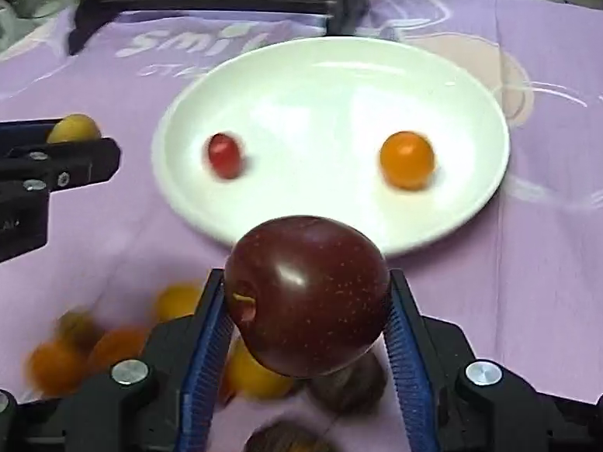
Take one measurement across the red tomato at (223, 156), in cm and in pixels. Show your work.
Real size ≈ 3.3 cm
Edges: (221, 132), (226, 179)
Apparent size = √((226 - 221)² + (179 - 132)²) = 47 px
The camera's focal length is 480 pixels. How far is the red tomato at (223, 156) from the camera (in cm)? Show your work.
Distance from the camera = focal length × real size / apparent size = 480 × 3.3 / 47 = 33.7 cm
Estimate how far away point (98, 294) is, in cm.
27.8
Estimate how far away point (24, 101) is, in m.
0.465
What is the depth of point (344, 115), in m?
0.394
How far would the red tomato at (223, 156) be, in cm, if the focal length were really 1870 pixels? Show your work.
Distance from the camera = focal length × real size / apparent size = 1870 × 3.3 / 47 = 131.3 cm
